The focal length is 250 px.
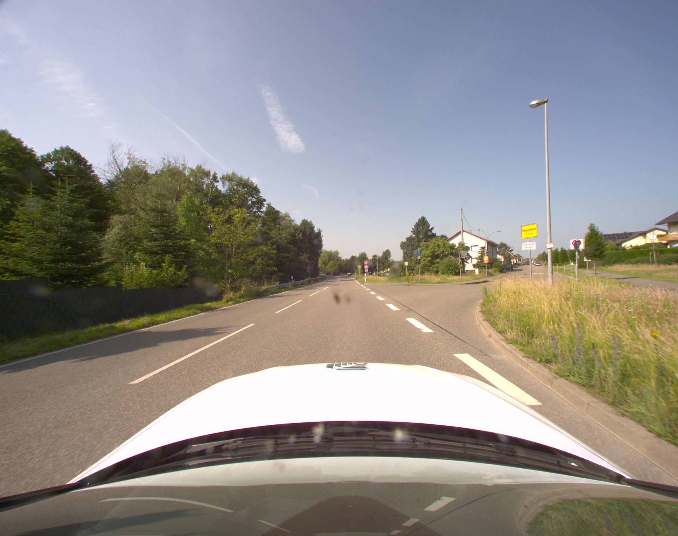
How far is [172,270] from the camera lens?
13.7 meters

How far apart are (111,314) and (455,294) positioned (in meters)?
15.2

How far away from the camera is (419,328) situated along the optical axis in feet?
19.6

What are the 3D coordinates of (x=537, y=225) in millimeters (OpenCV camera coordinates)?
(8747, -1808, 11424)

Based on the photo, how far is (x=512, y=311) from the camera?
559 cm

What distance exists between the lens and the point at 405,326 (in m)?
6.37

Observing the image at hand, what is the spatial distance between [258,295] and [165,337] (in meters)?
10.6

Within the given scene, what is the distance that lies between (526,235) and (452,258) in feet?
65.9

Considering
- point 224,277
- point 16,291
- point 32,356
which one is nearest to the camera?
point 32,356

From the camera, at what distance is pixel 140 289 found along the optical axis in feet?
38.9

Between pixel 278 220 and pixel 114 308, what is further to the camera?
pixel 278 220

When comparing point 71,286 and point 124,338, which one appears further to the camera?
point 71,286

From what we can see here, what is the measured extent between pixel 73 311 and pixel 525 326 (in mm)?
13596

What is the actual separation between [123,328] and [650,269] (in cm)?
4248

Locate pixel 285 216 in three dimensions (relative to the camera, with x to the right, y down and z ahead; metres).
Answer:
(-13.15, -11.14, 57.64)

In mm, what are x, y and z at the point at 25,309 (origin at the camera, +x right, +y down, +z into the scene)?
(-9639, 1295, 7685)

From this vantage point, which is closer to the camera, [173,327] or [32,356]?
[32,356]

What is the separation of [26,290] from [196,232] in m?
14.0

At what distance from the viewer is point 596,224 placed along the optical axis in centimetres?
2139

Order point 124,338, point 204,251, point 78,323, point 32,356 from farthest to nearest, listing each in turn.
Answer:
point 204,251 > point 78,323 > point 124,338 > point 32,356

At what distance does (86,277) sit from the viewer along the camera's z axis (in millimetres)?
10298

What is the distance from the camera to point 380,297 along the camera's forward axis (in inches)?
490

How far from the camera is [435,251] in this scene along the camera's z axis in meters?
35.2
